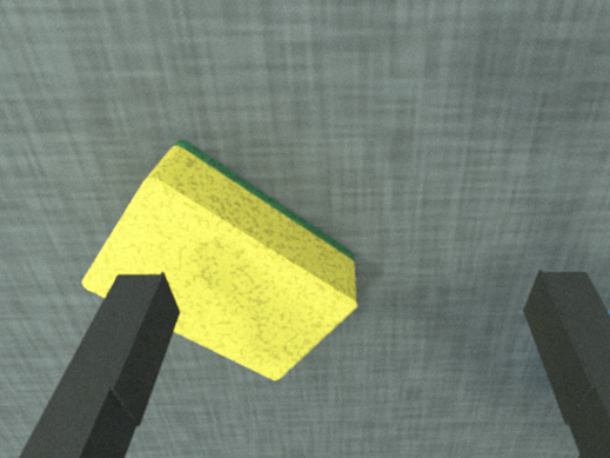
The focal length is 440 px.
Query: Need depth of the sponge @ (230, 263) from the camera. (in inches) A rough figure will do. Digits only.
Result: 7
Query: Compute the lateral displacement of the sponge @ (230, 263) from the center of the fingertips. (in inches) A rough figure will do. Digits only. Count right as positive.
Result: -2
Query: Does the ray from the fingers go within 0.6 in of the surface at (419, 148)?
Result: No.
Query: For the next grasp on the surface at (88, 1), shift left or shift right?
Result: left
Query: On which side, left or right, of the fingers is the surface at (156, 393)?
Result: left
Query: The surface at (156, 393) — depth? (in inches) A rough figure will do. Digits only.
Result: 10
